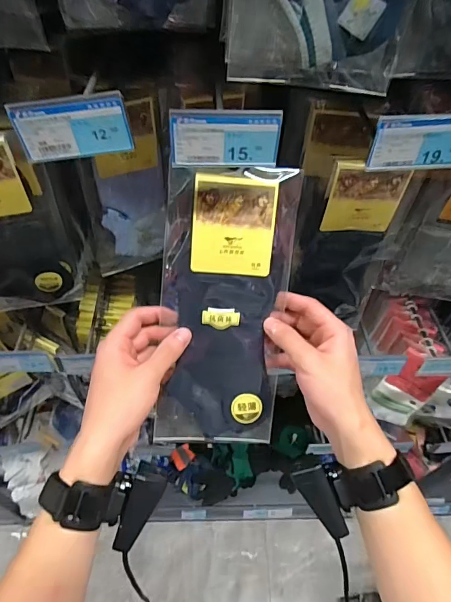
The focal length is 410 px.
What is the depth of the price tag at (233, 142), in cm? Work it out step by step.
Opposite edges: (169, 138), (280, 138)
Real size ≈ 8.3 cm
Size in the image = 280 - 169 = 111 px
Distance = focal length * real size / size in the image = 410 * 8.3 / 111 = 30.7 cm
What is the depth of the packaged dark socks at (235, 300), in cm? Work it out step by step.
Opposite edges: (237, 170), (214, 441)
Real size ≈ 26.7 cm
Size in the image = sqrt((237 - 214)^2 + (441 - 170)^2) = 272 px
Distance = focal length * real size / size in the image = 410 * 26.7 / 272 = 40.2 cm
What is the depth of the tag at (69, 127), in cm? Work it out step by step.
Opposite edges: (16, 133), (127, 118)
Real size ≈ 8.3 cm
Size in the image = sqrt((127 - 16)^2 + (133 - 118)^2) = 112 px
Distance = focal length * real size / size in the image = 410 * 8.3 / 112 = 30.4 cm
